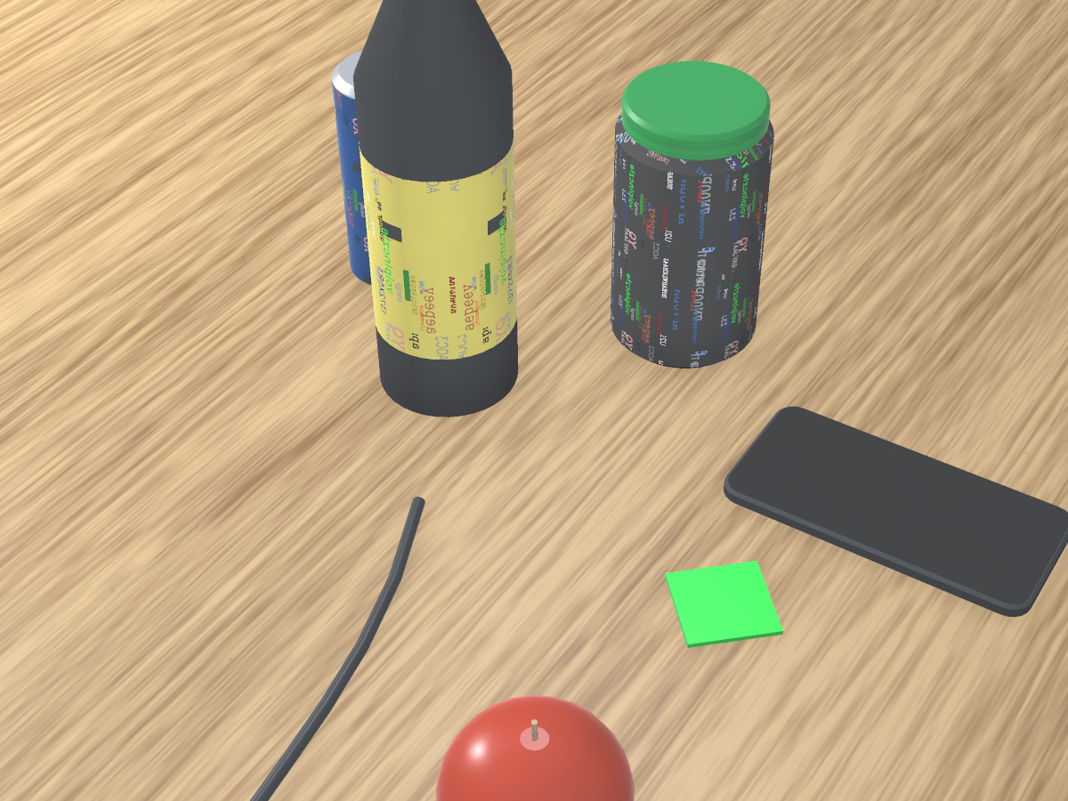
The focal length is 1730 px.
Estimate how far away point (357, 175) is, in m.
0.950
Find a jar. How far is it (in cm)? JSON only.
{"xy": [690, 213], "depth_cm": 87.2}
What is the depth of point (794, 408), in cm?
90.9
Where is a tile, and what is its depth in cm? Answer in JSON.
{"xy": [723, 604], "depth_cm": 81.4}
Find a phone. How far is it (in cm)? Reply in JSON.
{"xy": [902, 509], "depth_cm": 85.2}
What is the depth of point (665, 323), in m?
0.922
